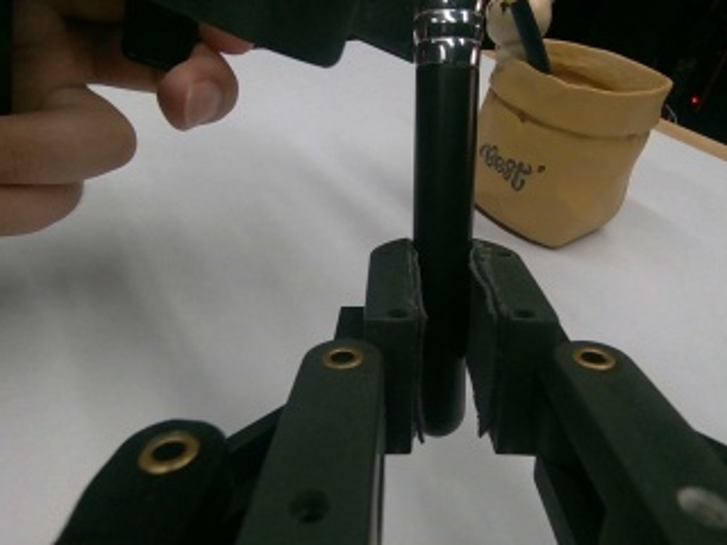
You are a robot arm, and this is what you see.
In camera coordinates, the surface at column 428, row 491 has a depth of 0.138 m.
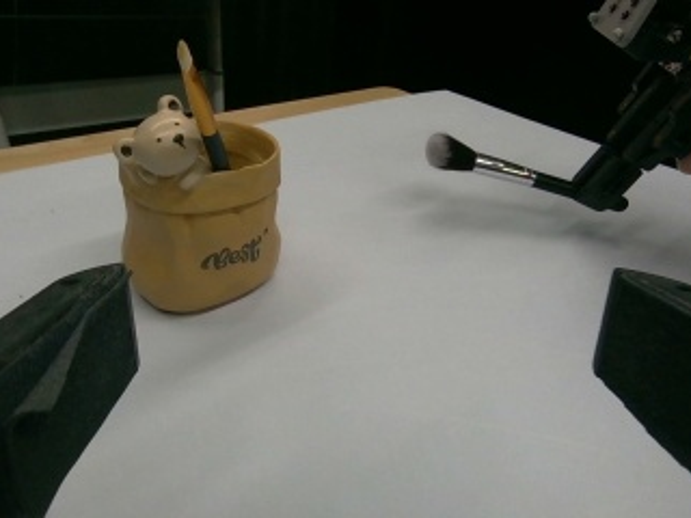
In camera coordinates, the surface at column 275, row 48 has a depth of 2.083 m.
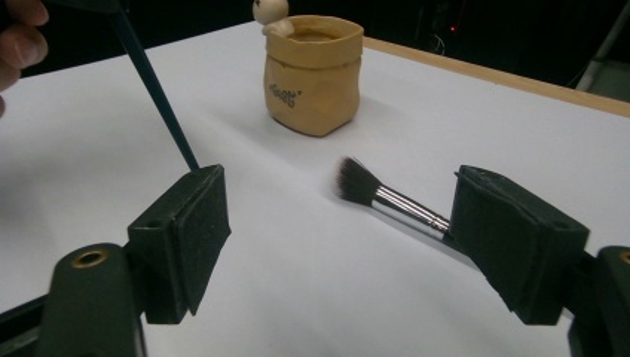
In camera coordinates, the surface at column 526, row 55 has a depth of 1.361 m.
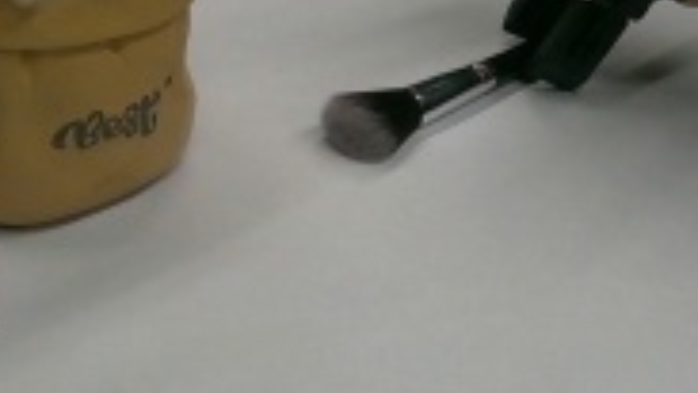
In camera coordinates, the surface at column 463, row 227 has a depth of 0.272 m.
